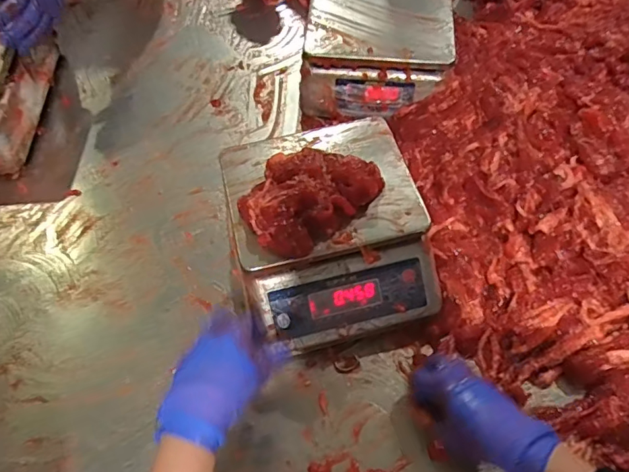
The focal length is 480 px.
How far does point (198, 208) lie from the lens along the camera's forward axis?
704 mm

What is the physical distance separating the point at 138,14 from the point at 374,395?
0.809 m

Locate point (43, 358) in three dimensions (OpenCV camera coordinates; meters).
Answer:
(-0.338, 0.154, 0.599)

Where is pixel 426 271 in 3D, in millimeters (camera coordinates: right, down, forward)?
(133, 42, 569)

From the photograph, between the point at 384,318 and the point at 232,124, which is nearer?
the point at 384,318

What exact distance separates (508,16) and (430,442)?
715 millimetres

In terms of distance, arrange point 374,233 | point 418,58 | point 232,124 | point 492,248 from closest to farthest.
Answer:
point 374,233, point 492,248, point 418,58, point 232,124

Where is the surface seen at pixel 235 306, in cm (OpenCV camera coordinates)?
(-10.3, 9.1, 61.9)

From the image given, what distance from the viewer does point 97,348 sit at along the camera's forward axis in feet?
1.984

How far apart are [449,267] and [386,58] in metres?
0.320

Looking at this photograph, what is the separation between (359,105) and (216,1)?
1.315 ft

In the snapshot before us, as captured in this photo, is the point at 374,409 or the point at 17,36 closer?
the point at 374,409

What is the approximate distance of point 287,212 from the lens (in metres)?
0.513

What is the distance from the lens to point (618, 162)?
2.006 ft

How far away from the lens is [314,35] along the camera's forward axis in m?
0.713

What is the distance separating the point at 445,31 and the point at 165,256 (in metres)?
0.529

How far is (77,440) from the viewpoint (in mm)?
549

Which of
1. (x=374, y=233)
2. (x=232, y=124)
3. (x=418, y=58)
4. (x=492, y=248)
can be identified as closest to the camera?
(x=374, y=233)

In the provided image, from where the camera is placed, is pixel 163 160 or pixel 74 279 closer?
pixel 74 279

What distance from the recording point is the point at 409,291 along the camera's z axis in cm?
56.8

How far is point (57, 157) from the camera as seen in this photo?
0.763 m

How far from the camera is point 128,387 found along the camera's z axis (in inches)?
22.66

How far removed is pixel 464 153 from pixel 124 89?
0.581m
